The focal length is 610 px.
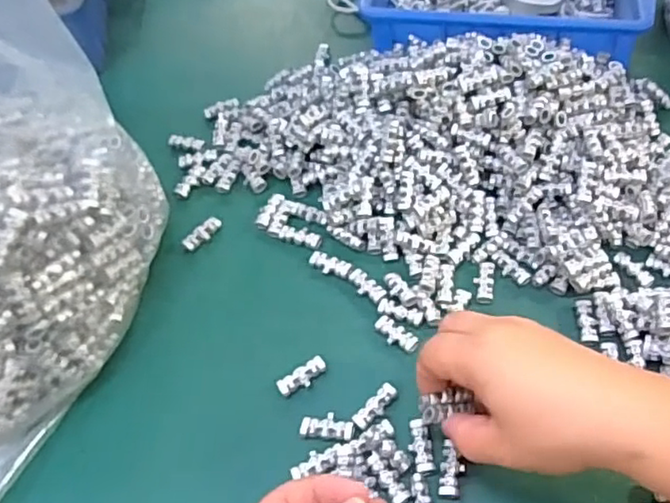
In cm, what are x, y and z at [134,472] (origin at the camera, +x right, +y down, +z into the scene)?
(-10.8, 12.2, 37.0)

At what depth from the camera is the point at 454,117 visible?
0.43 metres

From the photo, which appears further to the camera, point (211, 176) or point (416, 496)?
point (211, 176)

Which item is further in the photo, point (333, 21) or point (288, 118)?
point (333, 21)

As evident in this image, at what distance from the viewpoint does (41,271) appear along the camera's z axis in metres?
0.36

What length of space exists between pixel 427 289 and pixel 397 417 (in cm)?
8.6

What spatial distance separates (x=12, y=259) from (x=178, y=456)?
13.8 cm

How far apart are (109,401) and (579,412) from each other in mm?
277

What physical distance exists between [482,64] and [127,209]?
0.862 feet

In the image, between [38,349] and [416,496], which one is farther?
[38,349]

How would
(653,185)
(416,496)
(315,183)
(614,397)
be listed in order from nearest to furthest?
(614,397) < (416,496) < (653,185) < (315,183)

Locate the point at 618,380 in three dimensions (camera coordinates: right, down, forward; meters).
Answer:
(0.131, 0.060, 0.268)

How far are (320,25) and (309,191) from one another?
0.24m

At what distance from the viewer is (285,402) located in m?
0.38

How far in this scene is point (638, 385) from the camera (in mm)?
265

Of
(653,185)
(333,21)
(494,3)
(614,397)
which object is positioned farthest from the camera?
(333,21)

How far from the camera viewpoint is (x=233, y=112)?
21.17 inches

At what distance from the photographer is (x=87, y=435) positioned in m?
0.39

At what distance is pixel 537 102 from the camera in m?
0.43

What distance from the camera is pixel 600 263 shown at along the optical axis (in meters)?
0.38

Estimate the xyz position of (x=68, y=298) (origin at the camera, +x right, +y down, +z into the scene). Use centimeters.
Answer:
(-14.5, 2.5, 37.3)

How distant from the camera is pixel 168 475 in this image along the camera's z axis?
366mm

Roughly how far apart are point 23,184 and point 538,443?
302mm
